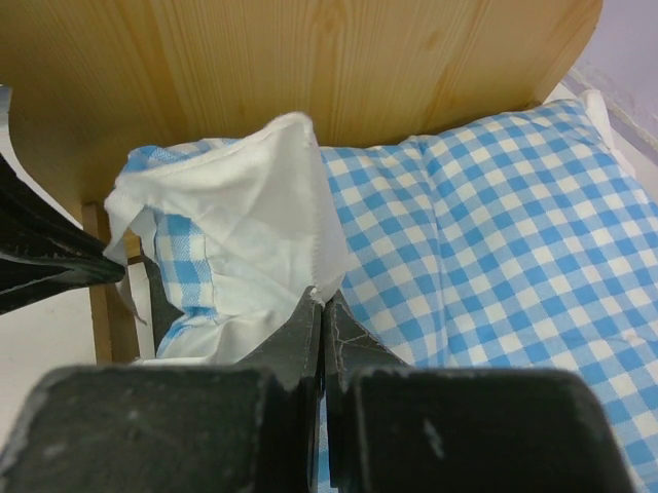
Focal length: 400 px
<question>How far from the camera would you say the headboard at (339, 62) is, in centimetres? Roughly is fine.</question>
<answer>around 23 centimetres</answer>
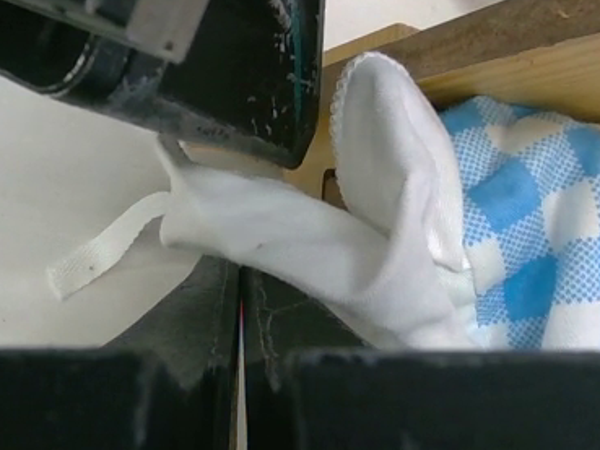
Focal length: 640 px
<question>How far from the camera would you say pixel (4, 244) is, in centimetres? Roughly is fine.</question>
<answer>around 18 centimetres</answer>
